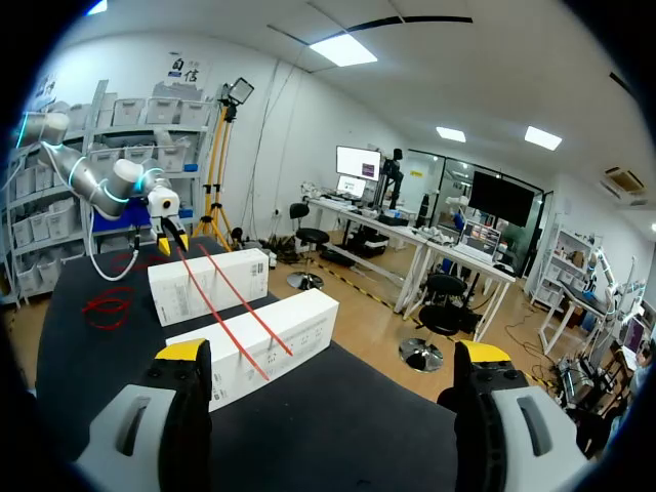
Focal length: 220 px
Q: Range to the spot at pixel (x=425, y=109)?
1) 6.49 metres
2) 9.74 metres
3) 2.89 metres
4) 4.33 metres
A: 3)
Q: Range to the spot at pixel (x=229, y=354)?
1) 0.21 metres
2) 0.12 metres
A: 1)
Q: Range to the spot at pixel (x=362, y=160)?
1) 4.49 metres
2) 8.59 metres
3) 2.34 metres
4) 16.44 metres
A: 3)
Q: Range to the spot at pixel (x=442, y=247)?
1) 2.45 metres
2) 3.85 metres
3) 1.56 metres
A: 3)
Q: Range to the spot at pixel (x=176, y=148)?
1) 2.58 metres
2) 1.25 metres
3) 5.35 metres
A: 2)
